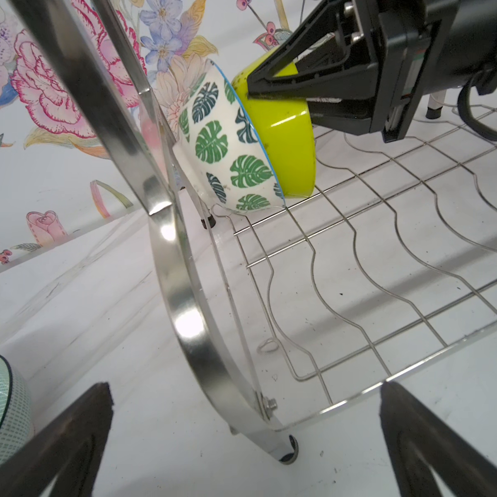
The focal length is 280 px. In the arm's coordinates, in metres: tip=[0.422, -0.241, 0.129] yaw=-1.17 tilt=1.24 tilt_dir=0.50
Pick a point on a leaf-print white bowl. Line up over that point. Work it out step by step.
Leaf-print white bowl: at (222, 158)
Where the gripper would land: (254, 415)
Offset right in the picture: about -0.011 m
Offset up in the picture: about 0.137 m
Picture right, in the arm's axes = (cos(yaw), sin(yaw)) = (cos(-1.17), sin(-1.17)) = (0.390, -0.921)
Picture up, in the arm's axes = (-sin(yaw), cos(yaw)) = (0.921, 0.390)
Move = offset right * picture right + offset up * picture up = -0.011 * (0.390, -0.921) + 0.137 * (0.921, 0.390) = (0.122, 0.064) m
Target = tip + move = (0.422, -0.241) + (0.122, 0.064) = (0.544, -0.177) m
Distance to move = sqrt(0.122^2 + 0.064^2) = 0.138 m
Already lined up (within 0.02 m)? 0.138 >= 0.02, so no
